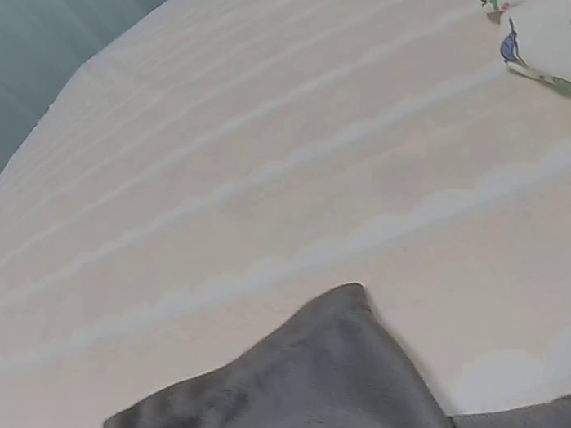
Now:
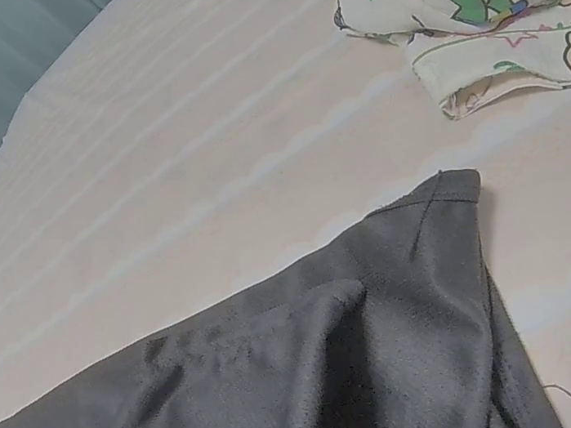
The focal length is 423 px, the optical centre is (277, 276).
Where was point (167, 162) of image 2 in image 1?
[230, 184]
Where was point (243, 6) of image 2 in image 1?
[353, 9]
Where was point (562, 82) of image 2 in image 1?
out of view
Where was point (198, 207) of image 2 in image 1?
[268, 263]
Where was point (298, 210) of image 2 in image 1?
[432, 322]
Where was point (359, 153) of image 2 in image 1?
[540, 257]
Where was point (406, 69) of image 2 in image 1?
out of view
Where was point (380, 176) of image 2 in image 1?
out of view
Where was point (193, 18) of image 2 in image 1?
[284, 13]
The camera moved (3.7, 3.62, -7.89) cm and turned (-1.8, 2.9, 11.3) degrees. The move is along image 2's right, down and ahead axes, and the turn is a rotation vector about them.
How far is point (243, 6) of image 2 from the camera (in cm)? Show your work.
In image 1: (353, 9)
Lens distortion: too large to triangulate
Estimated depth ≈ 39.5 cm
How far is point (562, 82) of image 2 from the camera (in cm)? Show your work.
In image 1: out of view, so can't triangulate
Estimated depth ≈ 15.6 cm
